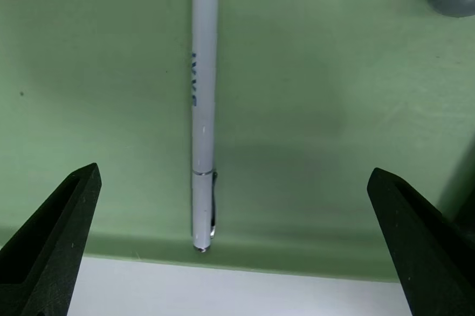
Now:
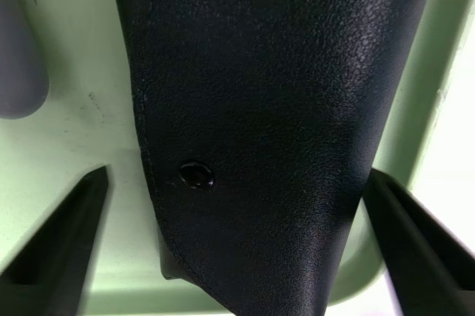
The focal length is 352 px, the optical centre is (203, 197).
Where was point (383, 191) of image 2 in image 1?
on the gripper
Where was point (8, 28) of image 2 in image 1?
out of view
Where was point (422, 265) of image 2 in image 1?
on the gripper
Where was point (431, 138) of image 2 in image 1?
out of view
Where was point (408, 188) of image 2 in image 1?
out of view
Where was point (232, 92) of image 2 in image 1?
out of view
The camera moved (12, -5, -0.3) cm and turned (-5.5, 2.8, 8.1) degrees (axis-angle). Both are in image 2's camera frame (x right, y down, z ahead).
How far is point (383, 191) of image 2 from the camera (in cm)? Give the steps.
In image 1: it moves with the camera, so can't triangulate
Estimated depth: about 11.2 cm
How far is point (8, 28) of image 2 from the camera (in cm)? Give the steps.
In image 1: out of view, so can't triangulate
Estimated depth: about 9.5 cm
